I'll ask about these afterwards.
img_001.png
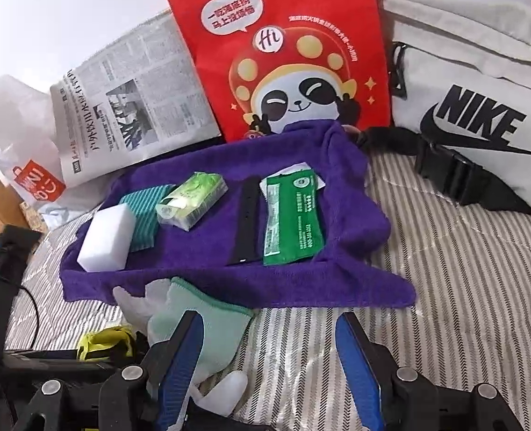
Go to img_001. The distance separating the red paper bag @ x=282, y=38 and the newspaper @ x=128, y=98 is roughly 23 centimeters.
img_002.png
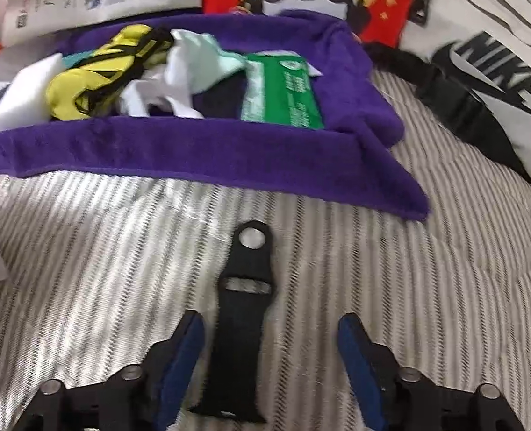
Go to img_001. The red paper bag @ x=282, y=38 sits 28 centimeters from the camera.
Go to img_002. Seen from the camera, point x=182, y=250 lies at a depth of 14 centimeters.
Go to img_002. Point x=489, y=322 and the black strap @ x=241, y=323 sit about 14 centimeters from each other.
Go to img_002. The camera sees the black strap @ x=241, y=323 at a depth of 12 centimeters.
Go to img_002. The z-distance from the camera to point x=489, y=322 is 12 centimeters.
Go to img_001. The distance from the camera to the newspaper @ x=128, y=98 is 36 centimeters.
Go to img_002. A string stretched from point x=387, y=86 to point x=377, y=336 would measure 24 centimeters.
